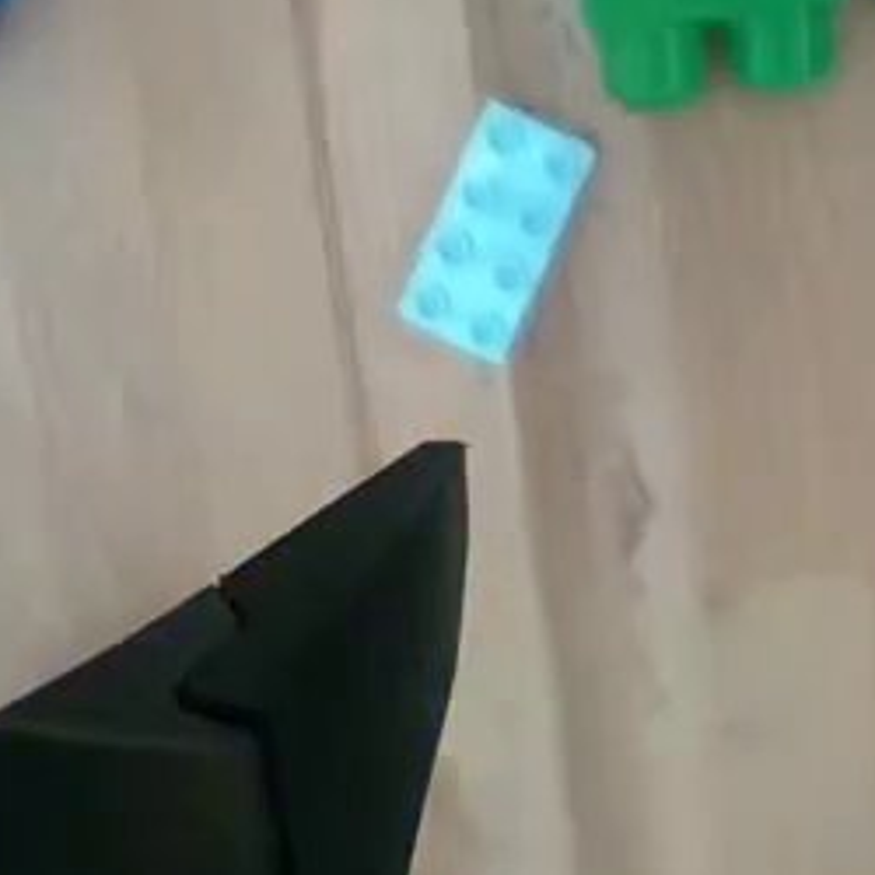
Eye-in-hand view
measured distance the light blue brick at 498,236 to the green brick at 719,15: 3.2 inches.
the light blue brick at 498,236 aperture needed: 1.3 inches.
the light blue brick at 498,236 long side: 2.6 inches.
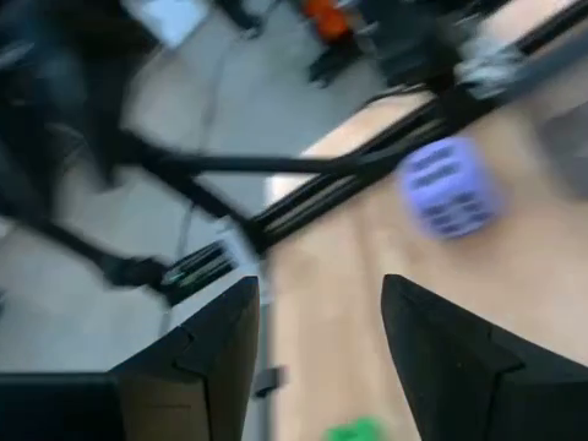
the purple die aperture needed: 3.3 inches.
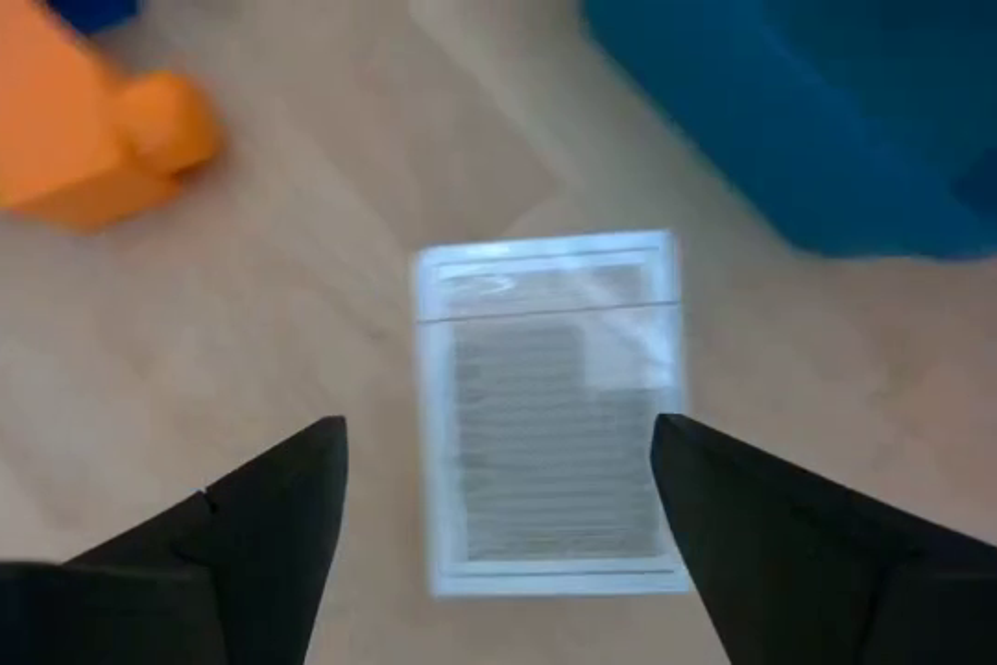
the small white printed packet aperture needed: 2.9 inches.
